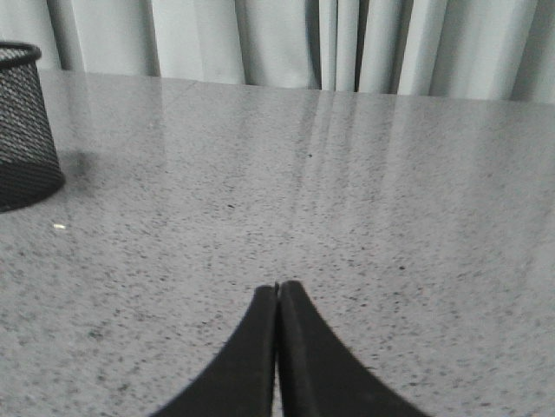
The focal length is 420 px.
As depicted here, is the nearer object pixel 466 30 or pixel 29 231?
pixel 29 231

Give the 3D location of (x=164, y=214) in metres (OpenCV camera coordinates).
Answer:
(-0.081, 0.010, 0.297)

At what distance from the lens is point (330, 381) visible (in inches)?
2.71

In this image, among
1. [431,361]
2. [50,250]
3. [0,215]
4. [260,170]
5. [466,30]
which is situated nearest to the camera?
[431,361]

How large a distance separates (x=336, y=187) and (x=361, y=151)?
8.6cm

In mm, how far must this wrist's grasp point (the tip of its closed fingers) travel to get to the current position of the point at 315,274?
129

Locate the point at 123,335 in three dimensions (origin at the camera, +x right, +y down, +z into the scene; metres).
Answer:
(-0.074, 0.064, 0.201)

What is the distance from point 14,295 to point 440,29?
22.75 inches

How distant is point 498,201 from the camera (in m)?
0.331

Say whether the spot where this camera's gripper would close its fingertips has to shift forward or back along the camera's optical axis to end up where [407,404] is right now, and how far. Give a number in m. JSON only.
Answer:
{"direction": "back", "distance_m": 0.055}

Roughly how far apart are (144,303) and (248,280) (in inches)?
2.20

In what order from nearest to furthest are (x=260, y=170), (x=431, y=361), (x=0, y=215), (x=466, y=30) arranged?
(x=431, y=361)
(x=0, y=215)
(x=260, y=170)
(x=466, y=30)

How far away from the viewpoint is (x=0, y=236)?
0.266 meters

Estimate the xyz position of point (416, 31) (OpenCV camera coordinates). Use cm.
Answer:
(18.5, -22.8, 58.2)

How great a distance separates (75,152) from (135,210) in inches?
5.03

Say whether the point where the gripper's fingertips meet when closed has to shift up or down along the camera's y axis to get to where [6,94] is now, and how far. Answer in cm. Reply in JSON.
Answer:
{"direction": "up", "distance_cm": 9.7}

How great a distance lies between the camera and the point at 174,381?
0.592 feet

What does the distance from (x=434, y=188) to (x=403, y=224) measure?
0.229 ft

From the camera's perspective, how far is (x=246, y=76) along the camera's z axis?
64.4 cm

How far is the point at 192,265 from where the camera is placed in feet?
0.813

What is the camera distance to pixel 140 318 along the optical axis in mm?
211

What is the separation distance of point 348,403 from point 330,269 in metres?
0.188

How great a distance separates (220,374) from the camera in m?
0.072

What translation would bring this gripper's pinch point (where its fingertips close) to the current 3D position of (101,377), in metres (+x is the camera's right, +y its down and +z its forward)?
(-0.076, 0.043, 0.064)

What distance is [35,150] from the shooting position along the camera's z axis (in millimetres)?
295

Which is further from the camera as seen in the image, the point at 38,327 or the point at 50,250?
the point at 50,250

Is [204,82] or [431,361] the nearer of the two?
[431,361]
